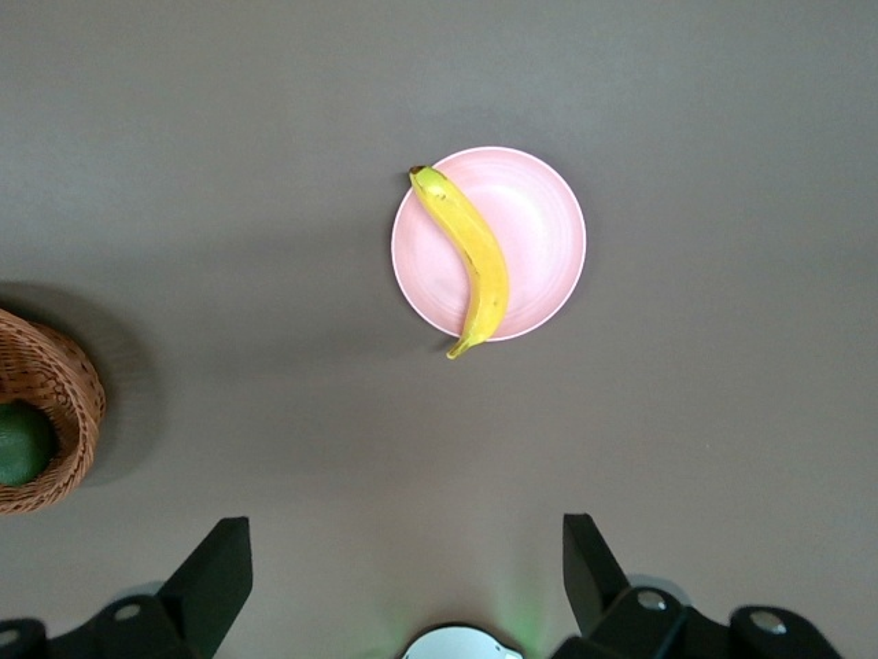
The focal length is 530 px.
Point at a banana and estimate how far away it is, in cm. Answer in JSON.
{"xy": [469, 254], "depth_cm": 52.1}
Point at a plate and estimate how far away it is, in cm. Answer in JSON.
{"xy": [541, 225], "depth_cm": 54.8}
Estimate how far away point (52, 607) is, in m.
0.701
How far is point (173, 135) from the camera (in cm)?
52.3
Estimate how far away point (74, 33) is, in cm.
49.4
